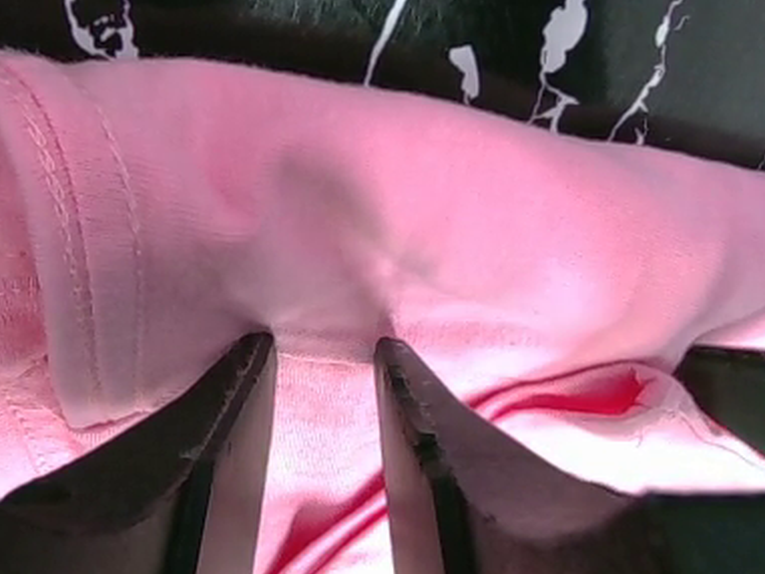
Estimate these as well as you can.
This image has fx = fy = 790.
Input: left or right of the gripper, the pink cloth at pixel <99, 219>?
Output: left
